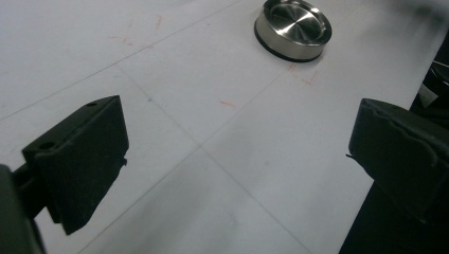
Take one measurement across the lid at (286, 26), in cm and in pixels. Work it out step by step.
True span ≈ 6.5 cm
Opposite edges: (261, 13), (324, 45)
Apparent span = √((324 - 261)² + (45 - 13)²) = 71 px
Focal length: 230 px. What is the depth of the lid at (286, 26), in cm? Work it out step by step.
Depth = focal length × true span / apparent span = 230 × 6.5 / 71 = 21.1 cm
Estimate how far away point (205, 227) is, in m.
0.133
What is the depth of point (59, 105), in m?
0.149
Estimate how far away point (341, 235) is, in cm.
14.8
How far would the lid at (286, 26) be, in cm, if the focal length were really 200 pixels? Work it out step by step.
Depth = focal length × true span / apparent span = 200 × 6.5 / 71 = 18.3 cm
